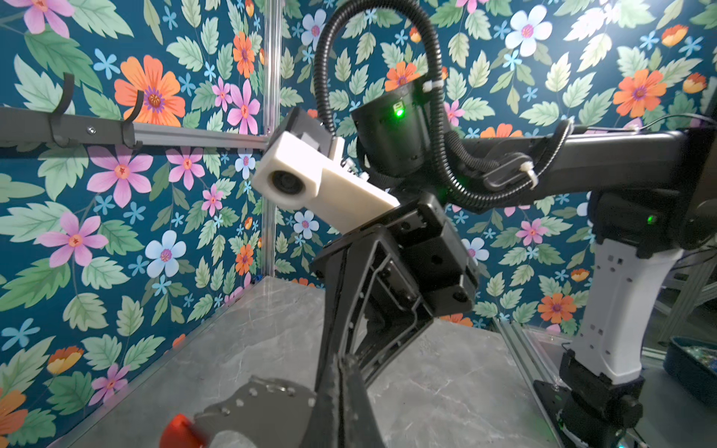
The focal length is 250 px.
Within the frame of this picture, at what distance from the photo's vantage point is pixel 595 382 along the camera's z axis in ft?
1.241

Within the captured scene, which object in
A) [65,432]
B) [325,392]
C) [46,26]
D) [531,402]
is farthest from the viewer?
[531,402]

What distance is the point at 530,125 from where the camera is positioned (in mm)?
600

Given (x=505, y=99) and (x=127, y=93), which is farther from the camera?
(x=505, y=99)

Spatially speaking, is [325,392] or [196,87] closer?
[325,392]

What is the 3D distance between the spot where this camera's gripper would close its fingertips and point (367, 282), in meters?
0.056

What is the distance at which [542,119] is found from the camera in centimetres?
59.3

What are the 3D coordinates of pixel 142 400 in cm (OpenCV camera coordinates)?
(-32.7, 26.5, 40.8)

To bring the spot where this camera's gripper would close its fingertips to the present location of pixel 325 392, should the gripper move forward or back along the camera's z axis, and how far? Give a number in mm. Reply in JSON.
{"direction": "back", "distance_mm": 19}

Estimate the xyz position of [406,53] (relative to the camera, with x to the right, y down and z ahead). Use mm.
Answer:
(157, -407, 630)

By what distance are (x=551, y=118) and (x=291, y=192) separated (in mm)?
712

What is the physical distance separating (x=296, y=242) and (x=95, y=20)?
0.615 m

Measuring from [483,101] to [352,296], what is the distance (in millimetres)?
670

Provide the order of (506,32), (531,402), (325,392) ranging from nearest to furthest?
(325,392) → (531,402) → (506,32)

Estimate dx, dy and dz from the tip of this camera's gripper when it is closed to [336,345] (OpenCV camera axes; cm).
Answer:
(-0.3, 0.3, 2.7)

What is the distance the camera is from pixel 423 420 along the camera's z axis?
432 millimetres

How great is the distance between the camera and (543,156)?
214mm

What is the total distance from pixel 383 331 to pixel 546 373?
638 mm

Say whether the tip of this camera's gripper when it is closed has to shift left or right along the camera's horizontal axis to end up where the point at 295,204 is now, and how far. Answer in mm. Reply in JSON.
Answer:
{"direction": "left", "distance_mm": 30}

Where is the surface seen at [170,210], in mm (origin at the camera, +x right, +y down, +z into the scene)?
(-338, -30, 489)

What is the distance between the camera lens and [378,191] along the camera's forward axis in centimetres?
16.5

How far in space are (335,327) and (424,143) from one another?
152 millimetres

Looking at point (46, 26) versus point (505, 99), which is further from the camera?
point (505, 99)

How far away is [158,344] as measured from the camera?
501 millimetres

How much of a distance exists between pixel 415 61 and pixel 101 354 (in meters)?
0.844

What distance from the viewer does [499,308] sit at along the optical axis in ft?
2.392

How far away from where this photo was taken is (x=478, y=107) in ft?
2.030
